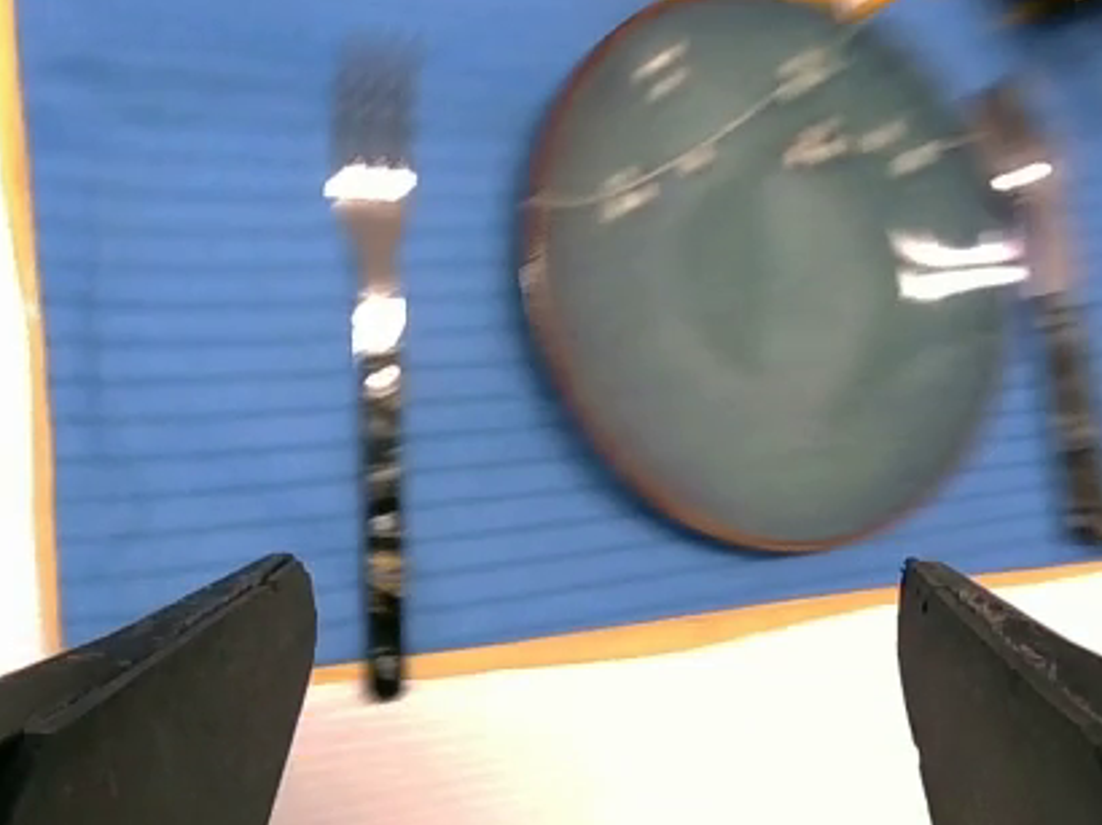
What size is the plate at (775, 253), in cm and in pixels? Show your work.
Actual size ≈ 21.2 cm
Opposite edges: (706, 533), (824, 8)
Apparent size = sqrt((824 - 706)^2 + (533 - 8)^2) = 538 px
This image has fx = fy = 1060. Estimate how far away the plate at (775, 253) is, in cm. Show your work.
Depth = focal length * actual size / apparent size = 1060 * 21.2 / 538 = 41.8 cm
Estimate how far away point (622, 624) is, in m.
0.383
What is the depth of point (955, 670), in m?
0.120
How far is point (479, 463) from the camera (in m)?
0.365
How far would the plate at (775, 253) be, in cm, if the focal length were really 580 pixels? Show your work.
Depth = focal length * actual size / apparent size = 580 * 21.2 / 538 = 22.9 cm
